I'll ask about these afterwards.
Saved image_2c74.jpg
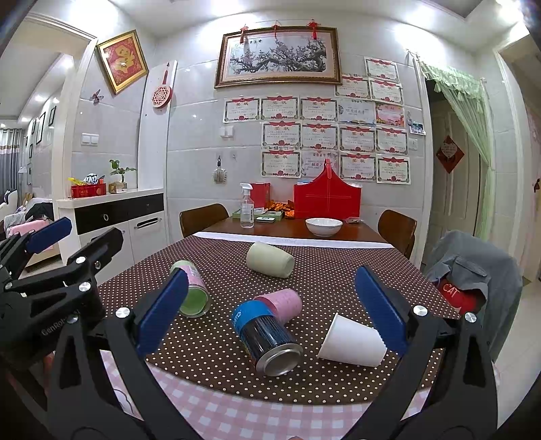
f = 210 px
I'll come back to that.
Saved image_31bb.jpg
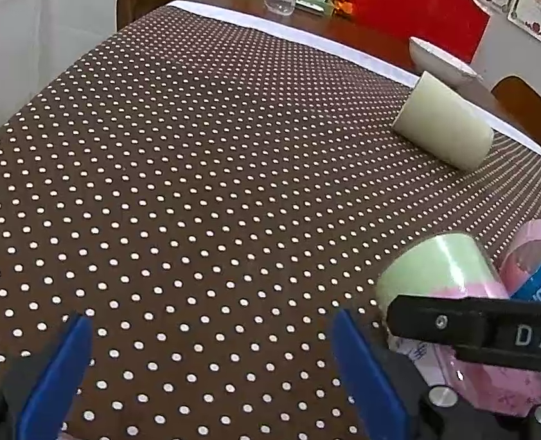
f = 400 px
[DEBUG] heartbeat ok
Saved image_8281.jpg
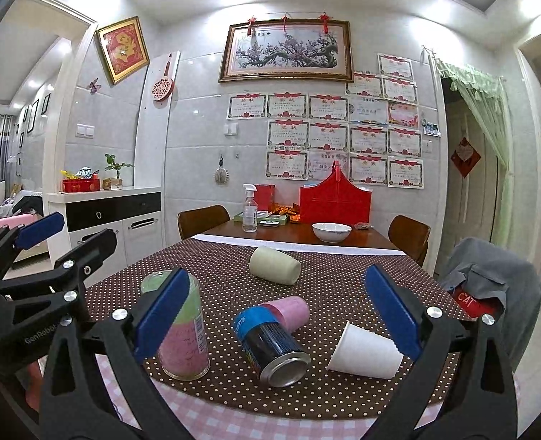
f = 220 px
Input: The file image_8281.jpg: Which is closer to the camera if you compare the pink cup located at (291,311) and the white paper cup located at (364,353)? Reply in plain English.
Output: Going with the white paper cup.
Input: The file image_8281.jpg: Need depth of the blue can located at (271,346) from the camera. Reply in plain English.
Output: It's 223 millimetres away.
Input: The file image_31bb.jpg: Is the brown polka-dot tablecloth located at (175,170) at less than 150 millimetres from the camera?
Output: no
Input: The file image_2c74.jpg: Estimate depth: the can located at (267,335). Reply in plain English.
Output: Around 223 millimetres.
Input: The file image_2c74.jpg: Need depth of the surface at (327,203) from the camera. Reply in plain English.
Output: Approximately 1216 millimetres.
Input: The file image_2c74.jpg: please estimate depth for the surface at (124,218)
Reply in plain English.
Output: Maybe 1152 millimetres.
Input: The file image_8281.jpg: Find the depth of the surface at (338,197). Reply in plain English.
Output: Somewhere near 1190 millimetres.
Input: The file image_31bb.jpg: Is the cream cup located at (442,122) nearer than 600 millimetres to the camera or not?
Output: yes
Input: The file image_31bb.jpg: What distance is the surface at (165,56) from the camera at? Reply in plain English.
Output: The surface at (165,56) sits about 389 millimetres away.
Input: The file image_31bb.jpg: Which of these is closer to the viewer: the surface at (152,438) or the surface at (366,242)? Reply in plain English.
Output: The surface at (152,438) is in front.
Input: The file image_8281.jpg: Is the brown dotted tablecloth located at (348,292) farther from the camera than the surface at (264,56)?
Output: no
